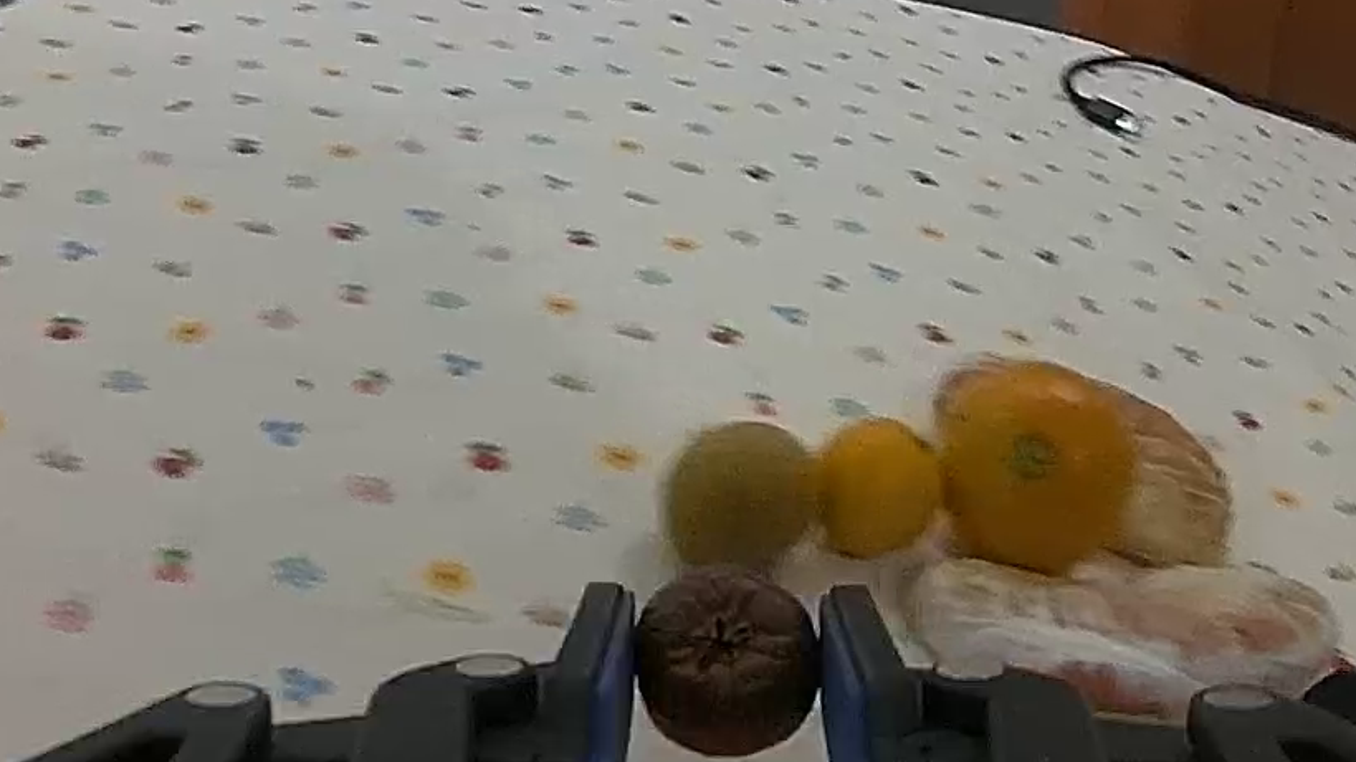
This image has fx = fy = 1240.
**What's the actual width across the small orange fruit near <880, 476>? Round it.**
roughly 2 cm

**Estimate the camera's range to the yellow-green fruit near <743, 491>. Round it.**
roughly 21 cm

